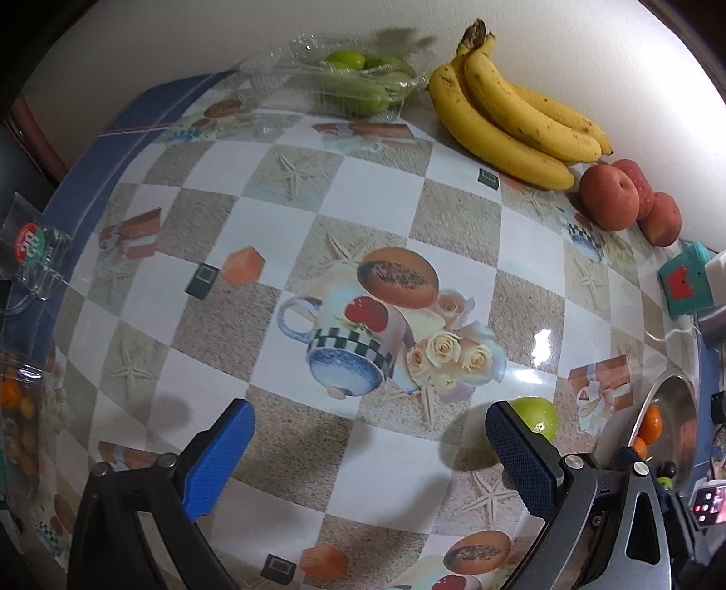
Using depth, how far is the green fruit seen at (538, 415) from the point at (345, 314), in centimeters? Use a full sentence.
The distance of the green fruit seen at (538, 415) from the point at (345, 314) is about 12.9 cm.

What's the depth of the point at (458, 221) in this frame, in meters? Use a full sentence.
The distance from the camera to the point at (458, 221) is 0.191 m.

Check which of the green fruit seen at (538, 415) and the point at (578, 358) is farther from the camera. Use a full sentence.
Of the green fruit seen at (538, 415) and the point at (578, 358), the more remote from the camera is the point at (578, 358).

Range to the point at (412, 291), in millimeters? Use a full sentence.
The distance between the lens and the point at (412, 291) is 176 mm.

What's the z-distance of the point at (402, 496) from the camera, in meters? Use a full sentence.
Seen from the camera, the point at (402, 496) lies at a depth of 0.142 m.

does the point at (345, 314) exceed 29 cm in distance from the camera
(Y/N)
N

